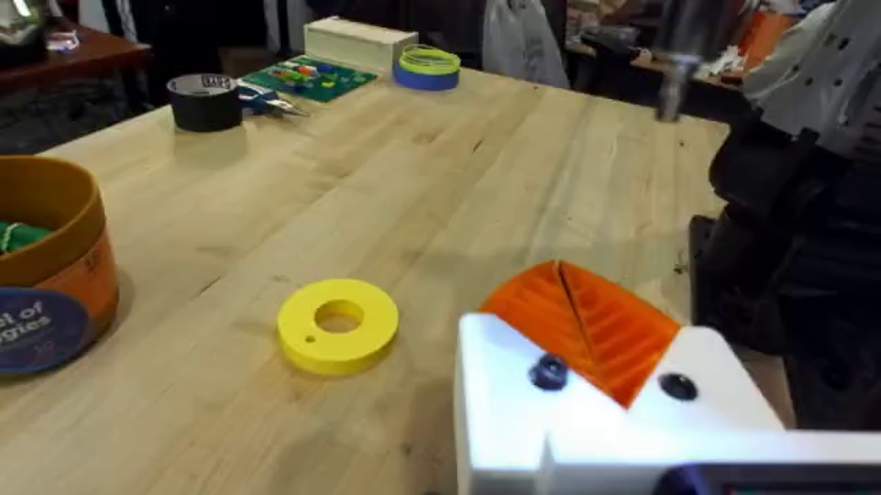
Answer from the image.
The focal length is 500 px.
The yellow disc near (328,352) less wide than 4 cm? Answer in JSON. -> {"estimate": false}
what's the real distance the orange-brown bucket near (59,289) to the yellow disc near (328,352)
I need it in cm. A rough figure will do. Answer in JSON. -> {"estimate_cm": 17}
